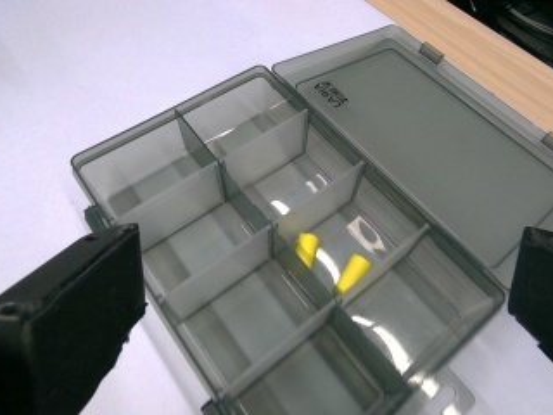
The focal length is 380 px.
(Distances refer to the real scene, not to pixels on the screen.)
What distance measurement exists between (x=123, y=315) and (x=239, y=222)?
0.153m

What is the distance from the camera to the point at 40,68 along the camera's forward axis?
0.988ft

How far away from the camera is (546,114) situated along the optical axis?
28.7cm

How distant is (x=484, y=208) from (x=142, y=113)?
9.56 inches

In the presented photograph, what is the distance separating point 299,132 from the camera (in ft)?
0.771

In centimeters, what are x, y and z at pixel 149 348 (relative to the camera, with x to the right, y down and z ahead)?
(-6.6, 7.4, 19.7)

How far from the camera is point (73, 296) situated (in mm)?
64

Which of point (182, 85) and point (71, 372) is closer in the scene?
point (71, 372)

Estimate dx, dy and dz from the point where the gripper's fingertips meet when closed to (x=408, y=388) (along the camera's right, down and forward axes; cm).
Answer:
(4.2, 6.8, 4.0)

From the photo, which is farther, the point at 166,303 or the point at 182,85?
the point at 182,85

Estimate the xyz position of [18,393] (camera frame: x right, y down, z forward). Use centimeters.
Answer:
(-3.8, 2.8, 5.6)

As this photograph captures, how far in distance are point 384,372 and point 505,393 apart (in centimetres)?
7.0

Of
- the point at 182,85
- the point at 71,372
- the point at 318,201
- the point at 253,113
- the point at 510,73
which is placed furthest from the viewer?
the point at 510,73

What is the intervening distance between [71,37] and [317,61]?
0.211 meters

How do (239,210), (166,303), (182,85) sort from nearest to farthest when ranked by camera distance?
(166,303)
(239,210)
(182,85)

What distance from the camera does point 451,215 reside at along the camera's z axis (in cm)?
22.8

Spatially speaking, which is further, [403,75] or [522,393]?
[403,75]

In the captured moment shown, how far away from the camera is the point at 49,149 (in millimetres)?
262

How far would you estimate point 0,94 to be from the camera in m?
0.287

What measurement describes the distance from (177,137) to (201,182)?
49 millimetres

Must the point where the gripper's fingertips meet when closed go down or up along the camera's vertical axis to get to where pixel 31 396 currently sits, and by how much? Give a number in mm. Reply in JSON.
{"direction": "down", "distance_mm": 22}

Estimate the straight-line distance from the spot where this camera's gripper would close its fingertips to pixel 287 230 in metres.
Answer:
0.093

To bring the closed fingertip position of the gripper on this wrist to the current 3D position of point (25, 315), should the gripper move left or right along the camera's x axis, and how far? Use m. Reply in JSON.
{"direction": "left", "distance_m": 0.049}

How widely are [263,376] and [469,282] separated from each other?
112mm

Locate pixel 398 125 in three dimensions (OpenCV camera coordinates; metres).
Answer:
(0.086, -0.058, 0.262)

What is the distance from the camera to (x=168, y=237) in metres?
0.227

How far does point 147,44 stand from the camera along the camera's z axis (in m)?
0.314
